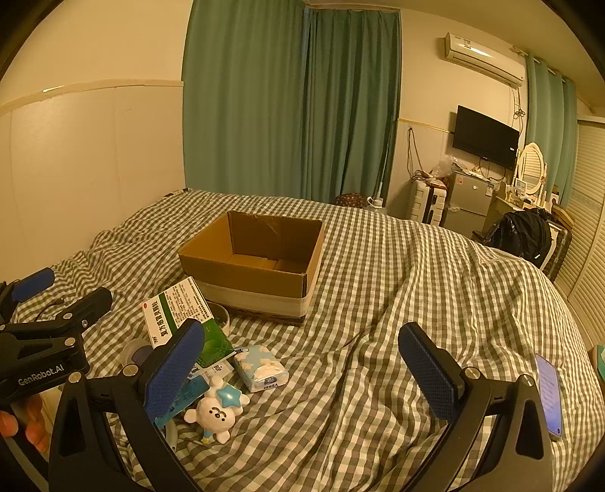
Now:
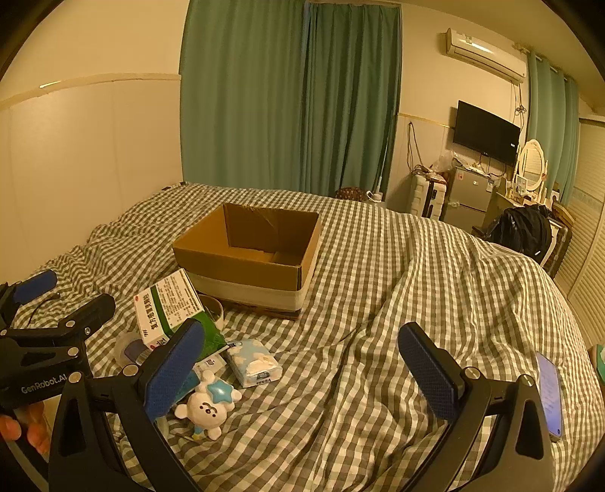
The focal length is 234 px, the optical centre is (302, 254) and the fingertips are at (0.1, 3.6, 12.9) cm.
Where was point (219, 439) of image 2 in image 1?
[228, 442]
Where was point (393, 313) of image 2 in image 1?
[395, 319]
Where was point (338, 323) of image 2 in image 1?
[342, 328]
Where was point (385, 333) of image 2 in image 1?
[388, 338]
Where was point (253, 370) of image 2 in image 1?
[260, 375]
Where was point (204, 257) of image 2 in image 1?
[209, 264]
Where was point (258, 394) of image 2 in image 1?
[266, 398]
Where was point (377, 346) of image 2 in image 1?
[381, 350]
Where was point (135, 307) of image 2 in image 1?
[143, 314]
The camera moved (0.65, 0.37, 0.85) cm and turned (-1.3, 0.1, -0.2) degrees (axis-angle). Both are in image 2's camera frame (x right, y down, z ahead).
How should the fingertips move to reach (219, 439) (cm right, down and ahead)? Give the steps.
In image 1: (228, 442)
Lens distortion: too large to triangulate
Depth ≈ 17.2 cm
Right of the camera ≈ -8.5 cm
Down from the camera ≈ 18.9 cm
Offset = (right, down, depth) - fingertips = (-8.5, 18.9, 17.2) - (0.1, 3.6, 12.9) = (-8.6, 15.3, 4.3) cm
If I closed now, would that point be between the fingertips? no
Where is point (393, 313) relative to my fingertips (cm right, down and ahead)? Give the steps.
In image 1: (395, 319)
Lens distortion: small
Without the rotation = (395, 319) rotated by (1.3, -0.1, 0.2) degrees = (394, 314)
Shift in x = 394 - 393 = 1 px, too small to triangulate
Depth ≈ 34.7 cm
Right of the camera ≈ 14.6 cm
Down from the camera ≈ 9.6 cm
Offset = (right, down, depth) - fingertips = (14.6, 9.6, 34.7) - (0.1, 3.6, 12.9) = (14.5, 6.0, 21.8) cm
If I closed now, would that point be between the fingertips? no
